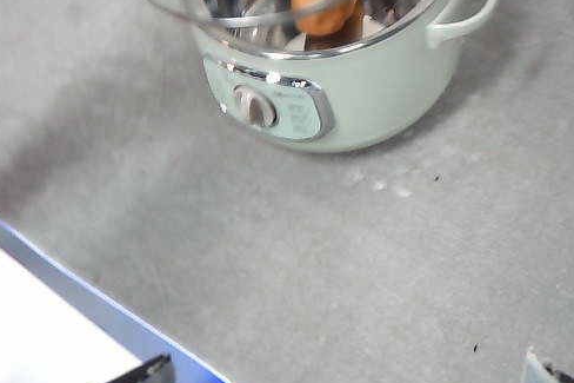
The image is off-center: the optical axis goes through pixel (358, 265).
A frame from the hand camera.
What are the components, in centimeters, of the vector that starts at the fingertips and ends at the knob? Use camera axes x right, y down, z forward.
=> [-8.4, -15.5, 30.5]
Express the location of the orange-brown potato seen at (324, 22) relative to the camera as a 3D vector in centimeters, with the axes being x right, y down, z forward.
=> [-3.1, -21.9, 48.0]
